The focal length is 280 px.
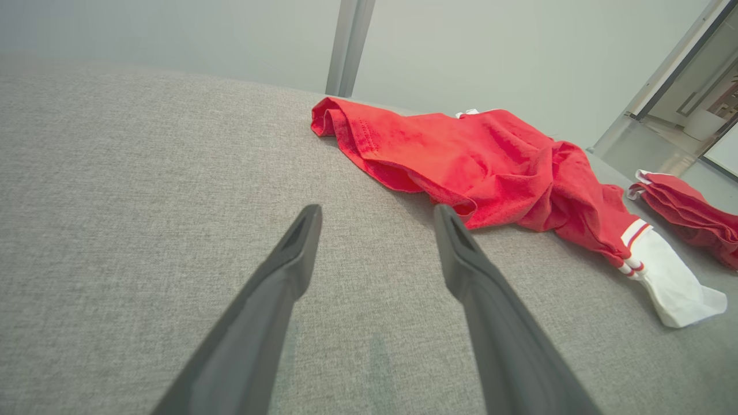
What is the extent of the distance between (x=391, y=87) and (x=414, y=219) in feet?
1.950

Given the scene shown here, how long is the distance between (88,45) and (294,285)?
729 mm

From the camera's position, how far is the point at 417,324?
160mm

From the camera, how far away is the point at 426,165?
236mm

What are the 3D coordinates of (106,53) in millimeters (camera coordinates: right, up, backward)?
(-510, 276, -511)

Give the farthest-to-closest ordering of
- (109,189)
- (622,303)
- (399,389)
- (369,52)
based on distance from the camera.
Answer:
(369,52) > (622,303) > (109,189) > (399,389)

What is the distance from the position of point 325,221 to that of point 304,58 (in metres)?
0.550

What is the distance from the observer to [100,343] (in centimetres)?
11.2

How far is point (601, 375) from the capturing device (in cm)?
17.4

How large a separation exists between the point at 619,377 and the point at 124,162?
364 millimetres

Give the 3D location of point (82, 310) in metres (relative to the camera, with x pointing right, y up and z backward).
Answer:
(-0.130, -0.052, -0.118)

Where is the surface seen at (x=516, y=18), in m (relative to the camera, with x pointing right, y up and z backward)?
(0.367, 0.447, -0.688)

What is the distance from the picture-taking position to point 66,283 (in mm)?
122

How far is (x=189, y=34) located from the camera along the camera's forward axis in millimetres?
535

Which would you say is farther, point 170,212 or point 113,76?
point 113,76

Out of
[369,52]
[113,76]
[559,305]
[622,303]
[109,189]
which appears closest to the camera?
[109,189]

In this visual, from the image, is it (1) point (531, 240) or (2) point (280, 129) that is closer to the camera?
(1) point (531, 240)

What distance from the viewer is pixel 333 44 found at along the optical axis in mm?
621

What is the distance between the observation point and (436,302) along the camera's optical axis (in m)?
0.173

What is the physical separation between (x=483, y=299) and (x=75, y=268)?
182 millimetres

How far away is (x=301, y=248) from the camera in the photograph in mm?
81

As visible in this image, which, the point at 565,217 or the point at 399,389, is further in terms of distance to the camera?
the point at 565,217

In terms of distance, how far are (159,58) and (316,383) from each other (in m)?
0.683
